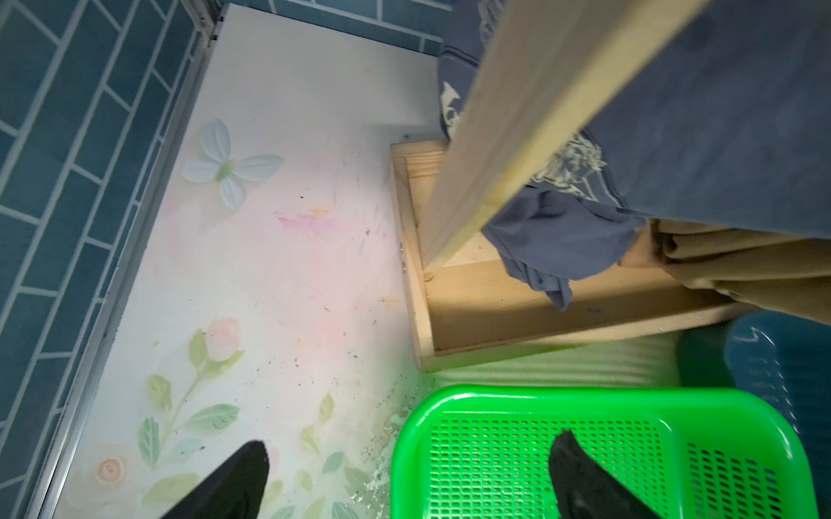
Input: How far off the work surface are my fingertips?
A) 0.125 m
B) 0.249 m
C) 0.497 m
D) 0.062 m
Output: B
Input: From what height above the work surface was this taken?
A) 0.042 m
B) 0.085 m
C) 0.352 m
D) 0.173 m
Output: C
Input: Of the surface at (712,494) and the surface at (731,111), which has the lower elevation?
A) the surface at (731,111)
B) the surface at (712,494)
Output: B
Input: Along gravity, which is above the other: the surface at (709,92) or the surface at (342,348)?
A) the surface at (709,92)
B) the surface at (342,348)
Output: A
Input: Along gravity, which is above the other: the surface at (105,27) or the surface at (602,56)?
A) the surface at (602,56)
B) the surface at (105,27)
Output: A
